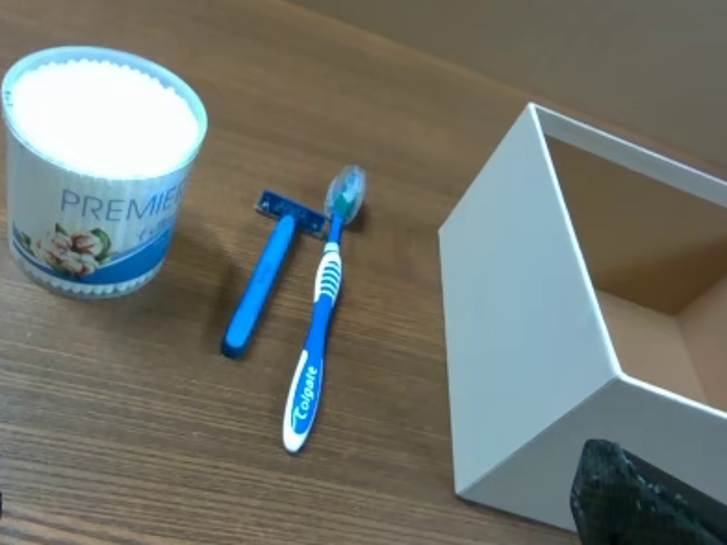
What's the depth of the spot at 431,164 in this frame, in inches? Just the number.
18.3
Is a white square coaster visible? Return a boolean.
false
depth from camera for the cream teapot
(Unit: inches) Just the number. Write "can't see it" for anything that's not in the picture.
can't see it
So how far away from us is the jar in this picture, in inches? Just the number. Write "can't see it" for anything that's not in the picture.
8.3
